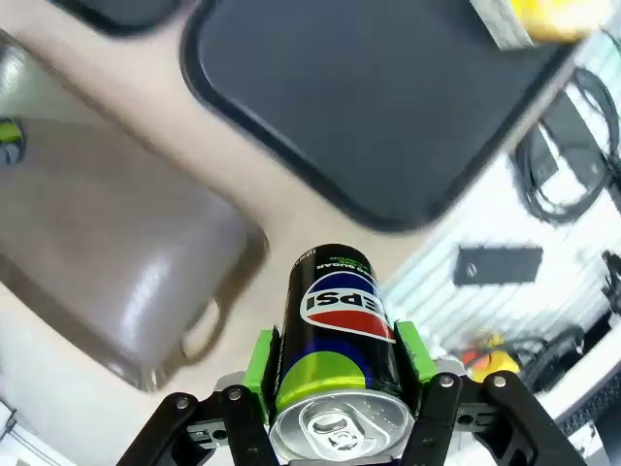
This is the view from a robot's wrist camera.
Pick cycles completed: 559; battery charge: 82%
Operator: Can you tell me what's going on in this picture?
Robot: A gripper with green pads holds a drink can above a pale surface with dark trays, a brownish-grey bin, and some cables off to the right.
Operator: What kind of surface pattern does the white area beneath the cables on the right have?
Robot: Parallel ridges or stripes
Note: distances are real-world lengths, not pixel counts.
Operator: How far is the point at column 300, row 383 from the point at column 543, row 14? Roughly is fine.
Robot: about 26 centimeters
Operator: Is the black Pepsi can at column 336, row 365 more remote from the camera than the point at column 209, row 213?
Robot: no
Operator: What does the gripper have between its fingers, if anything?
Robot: It is holding a black Pepsi can with a lime-green band.
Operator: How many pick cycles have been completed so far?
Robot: 559 pick cycles have been completed.
